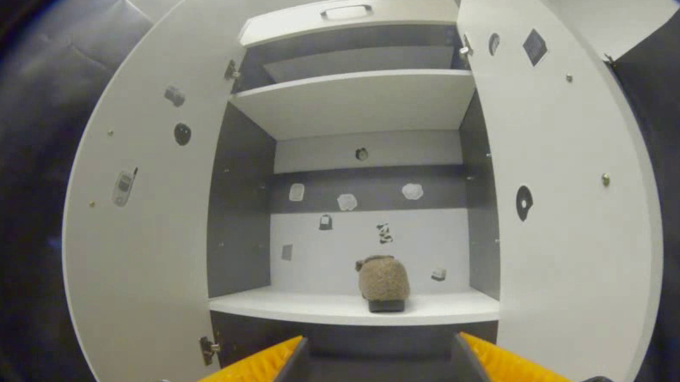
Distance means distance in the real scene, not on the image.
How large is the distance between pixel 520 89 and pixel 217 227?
1.796 ft

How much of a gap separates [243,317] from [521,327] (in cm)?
50.9

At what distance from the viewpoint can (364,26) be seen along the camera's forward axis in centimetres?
50.6

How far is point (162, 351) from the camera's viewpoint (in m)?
0.269

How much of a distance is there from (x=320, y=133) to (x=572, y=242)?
0.666 metres

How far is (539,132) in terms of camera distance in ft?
0.719

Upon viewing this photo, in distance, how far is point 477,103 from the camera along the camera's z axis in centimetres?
46.4

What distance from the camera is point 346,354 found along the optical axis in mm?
552

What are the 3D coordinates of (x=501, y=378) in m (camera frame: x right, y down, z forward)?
(0.064, 0.085, 0.072)

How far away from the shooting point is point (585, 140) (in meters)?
0.143

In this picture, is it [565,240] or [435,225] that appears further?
[435,225]

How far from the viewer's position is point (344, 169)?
71.6 cm

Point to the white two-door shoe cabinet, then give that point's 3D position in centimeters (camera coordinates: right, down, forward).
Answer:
(358,169), at (4.8, -6.3, 70.8)

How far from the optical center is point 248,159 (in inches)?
25.10

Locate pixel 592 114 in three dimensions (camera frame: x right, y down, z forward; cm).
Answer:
(17.5, -7.3, 13.0)

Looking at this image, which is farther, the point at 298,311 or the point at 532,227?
the point at 298,311

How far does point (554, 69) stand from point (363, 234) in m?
0.574

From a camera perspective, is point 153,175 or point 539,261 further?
point 153,175
